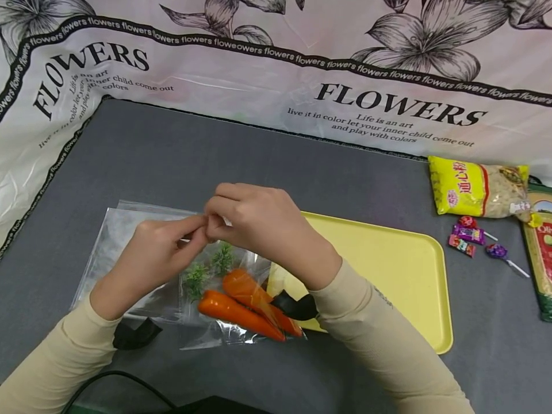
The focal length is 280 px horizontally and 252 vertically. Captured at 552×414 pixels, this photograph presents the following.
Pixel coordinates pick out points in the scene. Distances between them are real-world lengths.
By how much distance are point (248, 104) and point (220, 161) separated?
14.5cm

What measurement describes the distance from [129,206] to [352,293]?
1.358 feet

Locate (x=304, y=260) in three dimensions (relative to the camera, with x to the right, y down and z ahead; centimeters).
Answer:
(2.8, 6.0, 28.6)

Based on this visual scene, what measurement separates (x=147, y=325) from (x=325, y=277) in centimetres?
23.6

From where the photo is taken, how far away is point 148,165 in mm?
541

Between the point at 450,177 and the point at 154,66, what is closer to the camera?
the point at 154,66

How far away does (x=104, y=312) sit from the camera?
27.4 centimetres

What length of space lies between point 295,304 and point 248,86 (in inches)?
17.45

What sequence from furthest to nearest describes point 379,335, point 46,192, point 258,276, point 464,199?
point 464,199 > point 46,192 > point 258,276 > point 379,335

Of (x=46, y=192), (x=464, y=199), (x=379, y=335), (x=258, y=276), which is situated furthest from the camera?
(x=464, y=199)

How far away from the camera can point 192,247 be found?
0.313m

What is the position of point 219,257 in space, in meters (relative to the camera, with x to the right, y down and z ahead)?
(-0.085, 0.085, 0.412)

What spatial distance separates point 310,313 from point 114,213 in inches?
15.23

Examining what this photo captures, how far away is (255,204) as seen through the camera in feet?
0.876

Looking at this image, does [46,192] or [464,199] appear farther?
[464,199]

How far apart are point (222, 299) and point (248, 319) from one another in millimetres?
48

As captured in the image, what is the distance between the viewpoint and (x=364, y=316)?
0.963 feet

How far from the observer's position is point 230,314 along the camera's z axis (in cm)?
40.2

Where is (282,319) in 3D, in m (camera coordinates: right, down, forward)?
(0.009, 0.185, 0.418)

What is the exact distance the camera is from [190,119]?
2.025 ft

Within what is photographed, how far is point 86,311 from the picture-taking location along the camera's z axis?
27.5cm

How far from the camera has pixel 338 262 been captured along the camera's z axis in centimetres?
30.9

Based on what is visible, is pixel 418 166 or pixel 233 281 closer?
pixel 233 281
